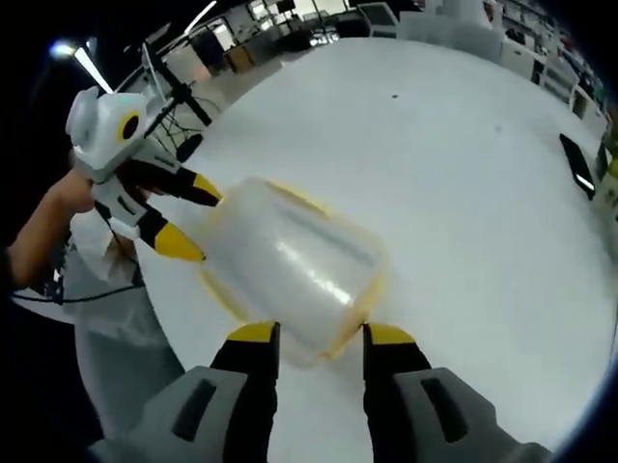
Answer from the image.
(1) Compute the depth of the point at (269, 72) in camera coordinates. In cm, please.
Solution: 279.9 centimeters.
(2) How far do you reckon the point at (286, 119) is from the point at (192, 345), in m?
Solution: 0.425 meters.
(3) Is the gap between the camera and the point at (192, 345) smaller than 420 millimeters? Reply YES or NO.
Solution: YES.
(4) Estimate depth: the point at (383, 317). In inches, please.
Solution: 6.8 inches.
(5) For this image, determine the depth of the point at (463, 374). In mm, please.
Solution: 121 millimeters.
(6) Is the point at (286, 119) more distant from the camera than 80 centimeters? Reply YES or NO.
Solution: NO.
